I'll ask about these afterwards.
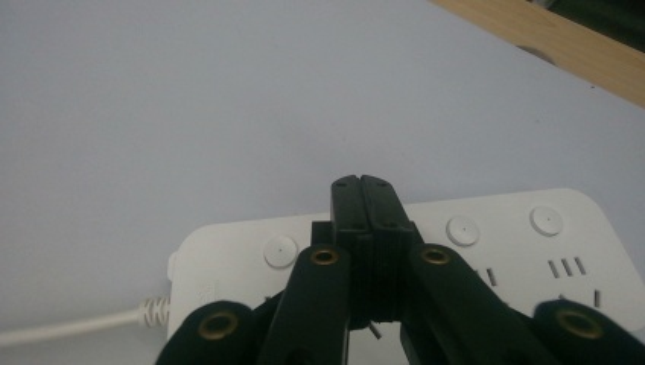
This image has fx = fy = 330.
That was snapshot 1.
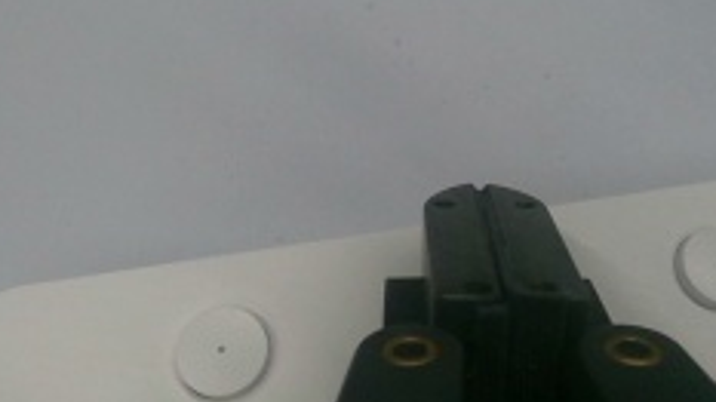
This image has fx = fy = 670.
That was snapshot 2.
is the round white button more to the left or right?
Left

